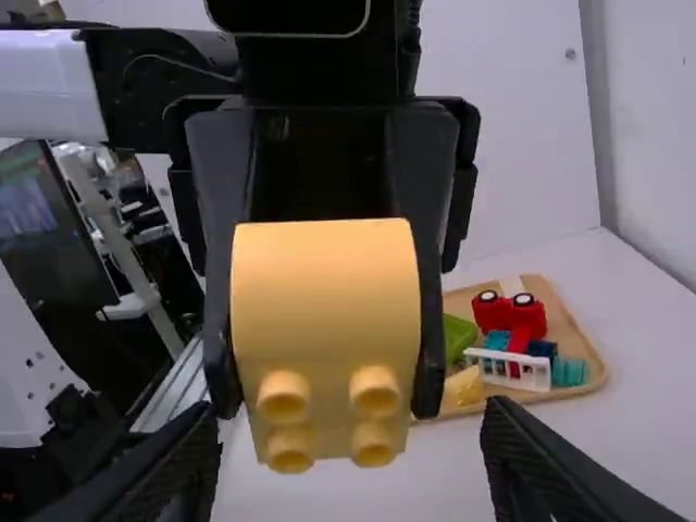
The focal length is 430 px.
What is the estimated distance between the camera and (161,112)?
0.201 meters

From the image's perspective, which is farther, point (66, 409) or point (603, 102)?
point (603, 102)

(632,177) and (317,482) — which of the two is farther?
(632,177)

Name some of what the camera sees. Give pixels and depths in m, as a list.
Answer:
- curved yellow brick (327, 287): 0.072 m
- green block (457, 336): 0.558 m

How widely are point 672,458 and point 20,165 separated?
1145 millimetres

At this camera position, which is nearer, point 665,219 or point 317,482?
point 317,482

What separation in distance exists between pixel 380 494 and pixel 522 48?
0.665m

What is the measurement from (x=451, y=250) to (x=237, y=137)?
0.087 metres

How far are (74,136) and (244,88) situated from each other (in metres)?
0.145

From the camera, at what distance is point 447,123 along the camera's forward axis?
0.116 m

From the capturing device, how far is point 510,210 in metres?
0.775

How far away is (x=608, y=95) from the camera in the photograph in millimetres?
683

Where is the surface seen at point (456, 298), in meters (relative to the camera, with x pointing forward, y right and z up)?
(0.715, 0.179, -0.054)

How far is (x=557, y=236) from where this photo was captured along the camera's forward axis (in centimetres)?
79.2

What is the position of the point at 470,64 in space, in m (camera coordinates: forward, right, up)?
(0.677, 0.193, 0.322)

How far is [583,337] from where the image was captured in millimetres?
529

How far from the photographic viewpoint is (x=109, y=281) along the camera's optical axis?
927 millimetres

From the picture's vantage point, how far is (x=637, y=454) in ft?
1.279
